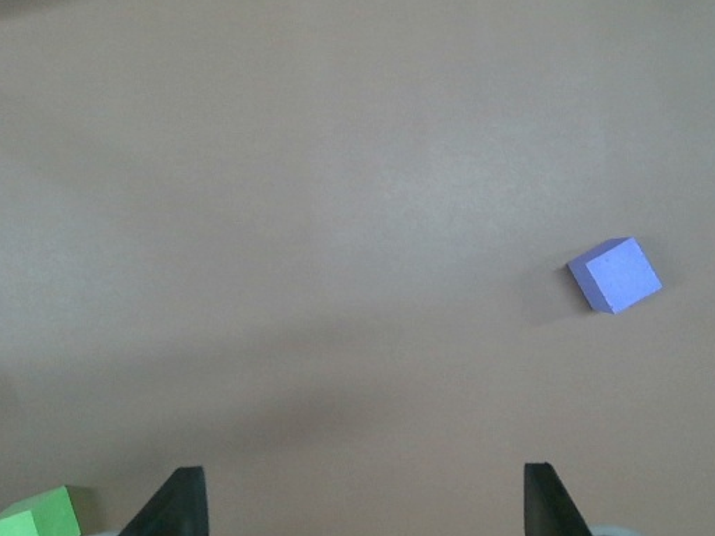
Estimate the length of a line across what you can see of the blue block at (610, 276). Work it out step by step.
Physical size ~ 7.0 cm
Edges: (584, 292), (645, 257)
Size in the image = sqrt((645 - 584)**2 + (292 - 257)**2) = 70 px
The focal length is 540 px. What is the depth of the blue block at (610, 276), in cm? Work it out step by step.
Distance from the camera = focal length * physical size / size in the image = 540 * 7.0 / 70 = 54.0 cm
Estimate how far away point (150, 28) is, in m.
0.584
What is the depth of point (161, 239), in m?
0.597
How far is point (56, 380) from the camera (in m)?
0.603
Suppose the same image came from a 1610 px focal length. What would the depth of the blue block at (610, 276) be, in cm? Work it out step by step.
Distance from the camera = focal length * physical size / size in the image = 1610 * 7.0 / 70 = 161.0 cm
